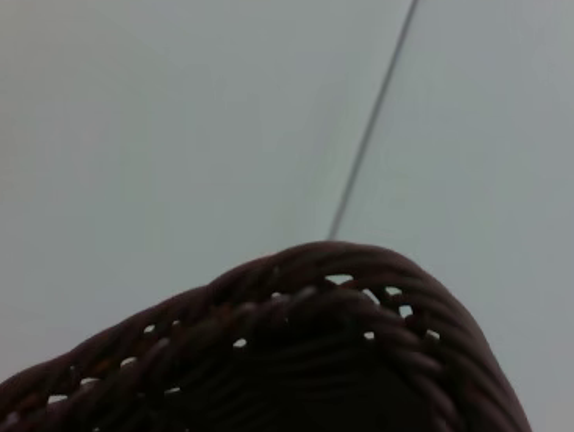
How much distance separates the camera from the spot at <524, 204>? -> 46.1 cm
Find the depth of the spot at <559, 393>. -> 42.2 cm
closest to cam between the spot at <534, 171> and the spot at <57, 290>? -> the spot at <534, 171>
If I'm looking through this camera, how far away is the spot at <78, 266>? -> 53.8 cm
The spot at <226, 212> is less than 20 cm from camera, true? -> nope
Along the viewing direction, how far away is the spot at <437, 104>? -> 49.6 cm
